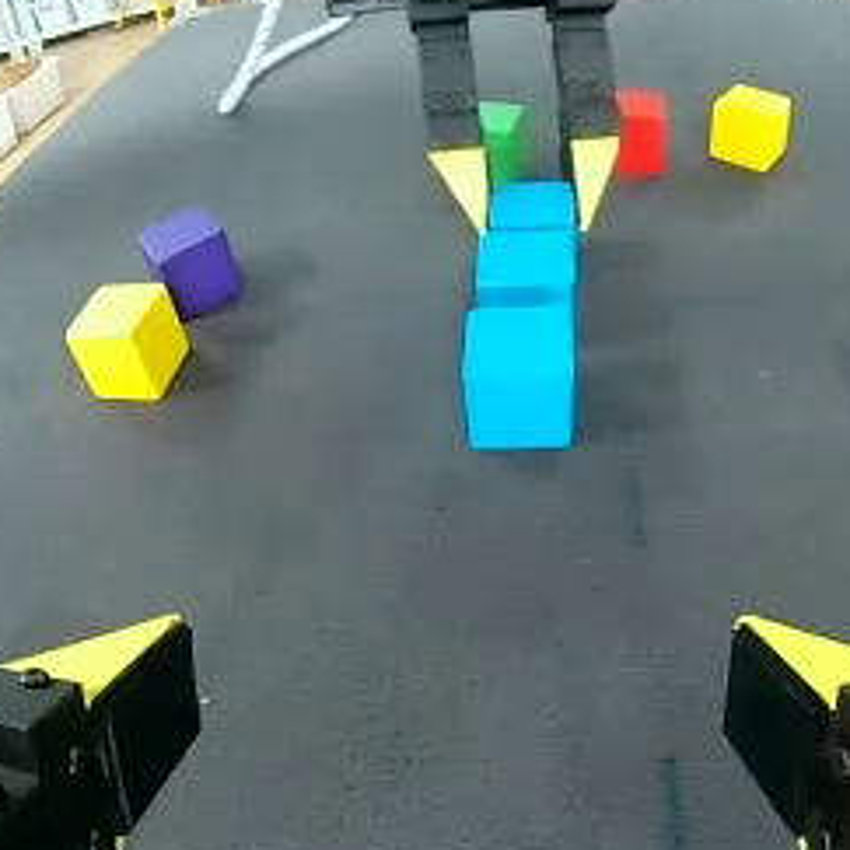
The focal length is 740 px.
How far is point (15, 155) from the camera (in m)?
2.450
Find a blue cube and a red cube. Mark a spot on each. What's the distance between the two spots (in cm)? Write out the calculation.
Blue cube: at (515, 344), depth ≈ 20.6 cm
Red cube: at (641, 106), depth ≈ 32.3 cm
Difference in the image plane ≈ 13.1 cm
Depth difference = 32.3 - 20.6 = 11.7 cm
Distance = √(difference in the image plane² + depth difference²) = √(13.1² + 11.7²) = 17.6 cm
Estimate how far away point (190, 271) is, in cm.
26.8
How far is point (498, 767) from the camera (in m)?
0.148
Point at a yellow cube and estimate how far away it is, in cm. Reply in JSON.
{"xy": [127, 341], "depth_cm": 22.6}
